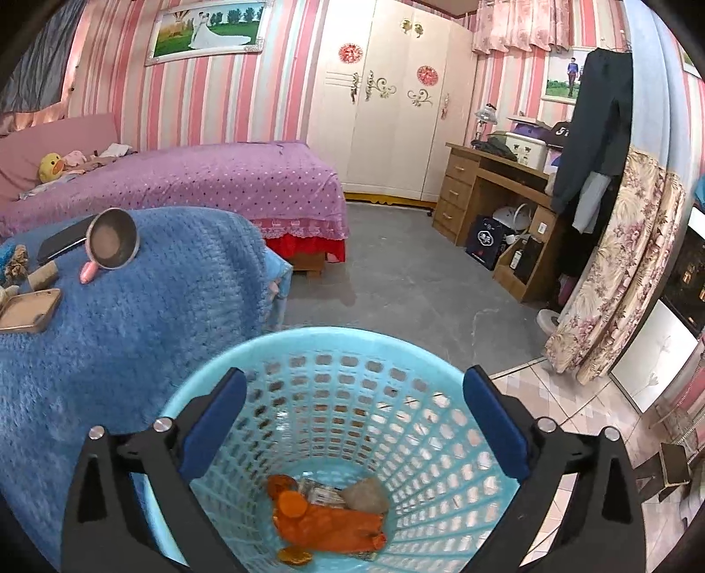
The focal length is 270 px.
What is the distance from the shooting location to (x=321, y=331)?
0.229 metres

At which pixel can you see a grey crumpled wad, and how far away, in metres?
(366,494), 0.269 metres

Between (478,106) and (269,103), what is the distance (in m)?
2.134

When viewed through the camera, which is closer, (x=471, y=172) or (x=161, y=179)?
(x=161, y=179)

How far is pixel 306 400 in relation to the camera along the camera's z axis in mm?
259

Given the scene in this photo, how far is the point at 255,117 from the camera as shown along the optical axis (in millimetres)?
2258

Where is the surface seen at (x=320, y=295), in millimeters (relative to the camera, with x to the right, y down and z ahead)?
(-138, 26, 1142)

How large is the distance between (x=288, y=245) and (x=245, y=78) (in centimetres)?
232.2

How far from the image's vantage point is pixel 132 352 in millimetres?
165

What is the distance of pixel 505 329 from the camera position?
1.126 metres

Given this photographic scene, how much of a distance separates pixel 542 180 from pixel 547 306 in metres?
0.756

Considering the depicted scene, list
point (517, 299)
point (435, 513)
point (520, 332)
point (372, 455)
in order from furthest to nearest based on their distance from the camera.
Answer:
1. point (517, 299)
2. point (520, 332)
3. point (372, 455)
4. point (435, 513)

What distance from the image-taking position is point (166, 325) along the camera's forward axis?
0.202 metres

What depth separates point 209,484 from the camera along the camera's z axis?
159mm

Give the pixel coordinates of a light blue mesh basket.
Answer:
[418,357]

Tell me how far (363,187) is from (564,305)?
6.350 ft

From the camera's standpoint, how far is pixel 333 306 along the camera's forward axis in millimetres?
1095

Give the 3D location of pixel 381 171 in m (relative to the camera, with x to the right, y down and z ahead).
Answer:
(0.262, -1.097, 2.360)

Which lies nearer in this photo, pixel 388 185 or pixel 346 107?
pixel 346 107
